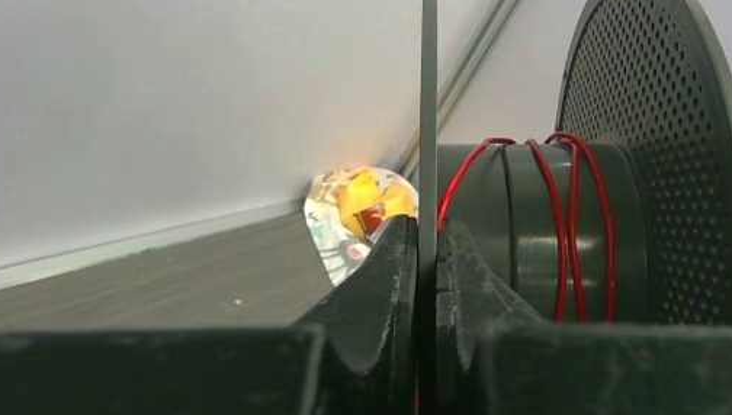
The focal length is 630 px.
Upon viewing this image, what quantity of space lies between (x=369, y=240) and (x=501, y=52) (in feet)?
1.176

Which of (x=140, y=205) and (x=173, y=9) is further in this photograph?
(x=140, y=205)

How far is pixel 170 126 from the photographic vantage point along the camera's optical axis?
72.1 cm

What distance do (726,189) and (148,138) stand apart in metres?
0.673

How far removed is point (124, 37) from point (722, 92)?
1.892 ft

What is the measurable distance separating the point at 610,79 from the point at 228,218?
75.9 centimetres

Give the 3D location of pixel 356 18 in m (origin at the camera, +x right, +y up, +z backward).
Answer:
(-0.011, 0.236, -0.771)

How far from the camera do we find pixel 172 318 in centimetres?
74.1

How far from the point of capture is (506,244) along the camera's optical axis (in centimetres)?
17.0

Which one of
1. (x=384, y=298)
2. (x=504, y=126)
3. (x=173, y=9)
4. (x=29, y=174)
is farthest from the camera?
(x=504, y=126)

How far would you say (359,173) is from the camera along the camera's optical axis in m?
1.038

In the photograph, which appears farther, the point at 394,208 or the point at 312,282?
the point at 394,208

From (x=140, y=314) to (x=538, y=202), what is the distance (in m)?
0.640

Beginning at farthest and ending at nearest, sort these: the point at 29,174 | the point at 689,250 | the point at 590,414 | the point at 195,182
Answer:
the point at 195,182, the point at 29,174, the point at 689,250, the point at 590,414

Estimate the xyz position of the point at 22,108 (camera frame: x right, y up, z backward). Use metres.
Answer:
(-0.307, 0.091, -0.592)

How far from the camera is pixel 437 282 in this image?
0.103 meters

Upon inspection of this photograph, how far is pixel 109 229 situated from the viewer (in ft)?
2.582

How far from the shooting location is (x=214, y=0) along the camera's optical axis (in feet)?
2.053

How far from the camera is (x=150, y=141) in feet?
2.356

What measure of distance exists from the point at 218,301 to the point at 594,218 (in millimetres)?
667

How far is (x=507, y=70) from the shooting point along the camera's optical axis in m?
0.955

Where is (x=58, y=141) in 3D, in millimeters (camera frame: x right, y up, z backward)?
(-299, 66, -644)

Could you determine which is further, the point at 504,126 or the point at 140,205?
the point at 504,126
